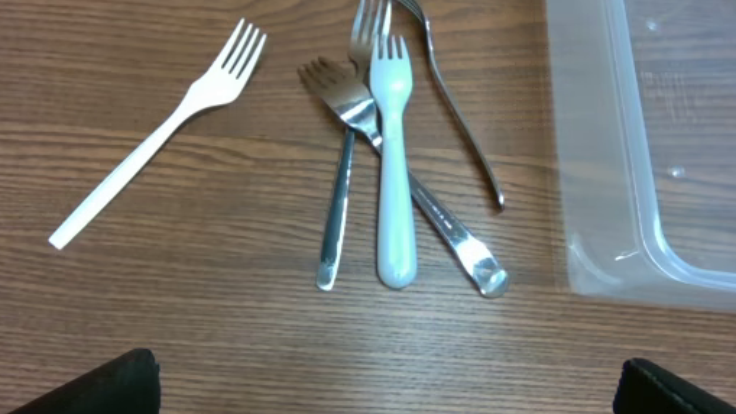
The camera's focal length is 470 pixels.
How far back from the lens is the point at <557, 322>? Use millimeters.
261 millimeters
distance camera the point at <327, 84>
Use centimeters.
29.6 centimeters
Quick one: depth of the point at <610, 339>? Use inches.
10.2 inches
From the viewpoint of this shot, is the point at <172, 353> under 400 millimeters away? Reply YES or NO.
YES
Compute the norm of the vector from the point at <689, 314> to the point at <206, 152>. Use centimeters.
30.2 centimeters
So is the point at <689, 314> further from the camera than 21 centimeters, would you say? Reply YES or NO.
YES
